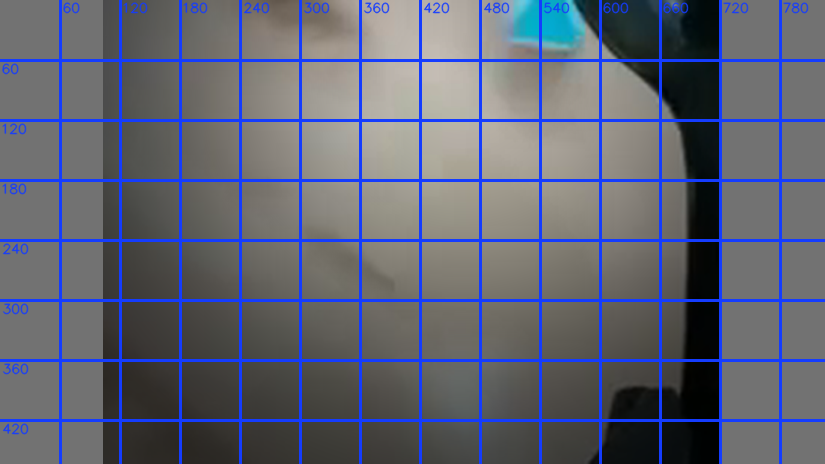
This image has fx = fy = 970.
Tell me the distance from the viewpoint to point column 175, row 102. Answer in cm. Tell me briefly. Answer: Roughly 16.5 centimeters.
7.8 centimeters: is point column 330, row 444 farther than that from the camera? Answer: Yes
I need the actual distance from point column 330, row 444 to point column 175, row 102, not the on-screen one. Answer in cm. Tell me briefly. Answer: Around 6.0 centimeters, point to point.
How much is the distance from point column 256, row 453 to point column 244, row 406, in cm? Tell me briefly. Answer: About 0.8 centimeters, straight-line.
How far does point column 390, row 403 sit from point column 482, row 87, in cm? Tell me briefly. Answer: 5.3 centimeters
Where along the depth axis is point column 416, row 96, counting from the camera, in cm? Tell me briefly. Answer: Approximately 15.7 centimeters.
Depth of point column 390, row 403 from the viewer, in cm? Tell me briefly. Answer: I'd estimate 16.2 centimeters.
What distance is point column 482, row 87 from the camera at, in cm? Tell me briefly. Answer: Point column 482, row 87 sits about 15.5 centimeters away.
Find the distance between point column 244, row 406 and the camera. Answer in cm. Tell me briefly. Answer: Point column 244, row 406 sits about 16.7 centimeters away.
